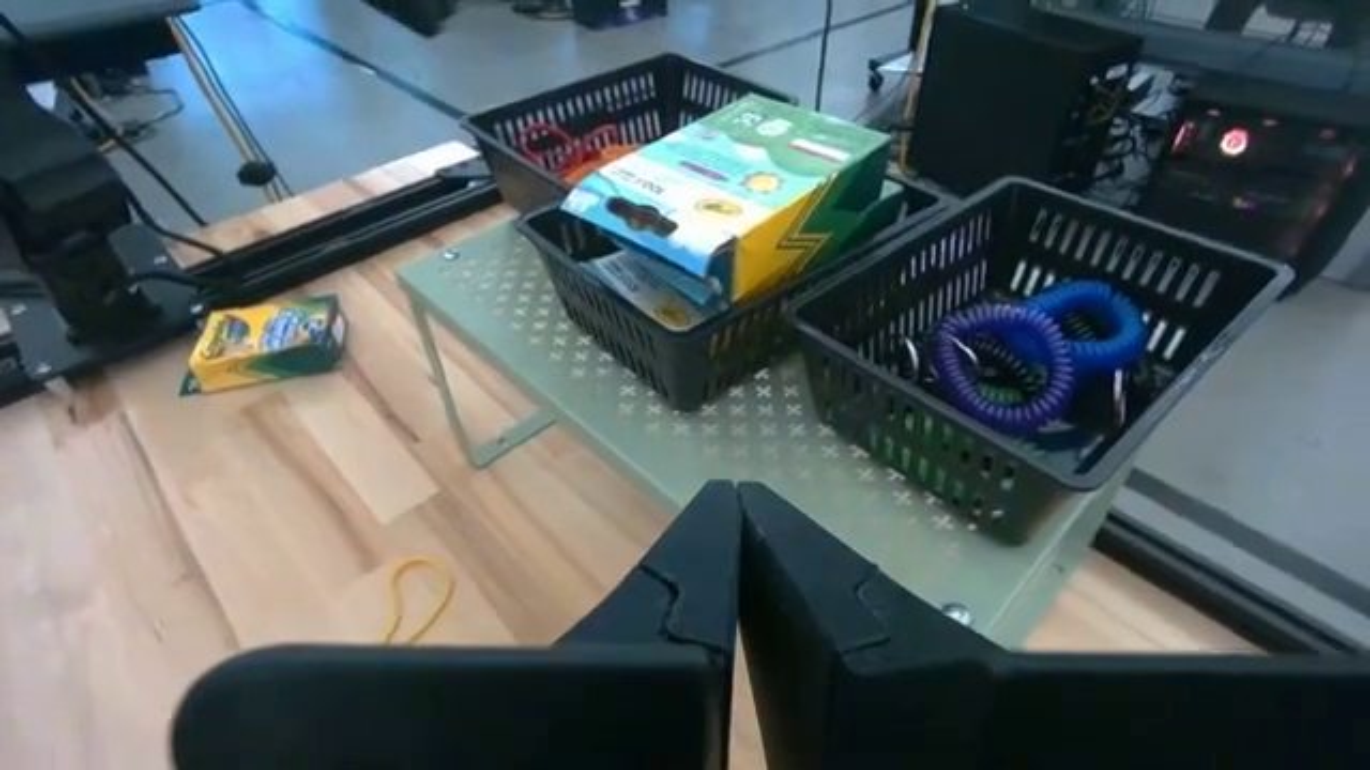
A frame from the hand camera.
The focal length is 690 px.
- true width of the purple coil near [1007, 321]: 0.04 m
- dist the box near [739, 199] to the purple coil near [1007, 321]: 0.11 m
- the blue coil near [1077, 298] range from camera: 0.28 m
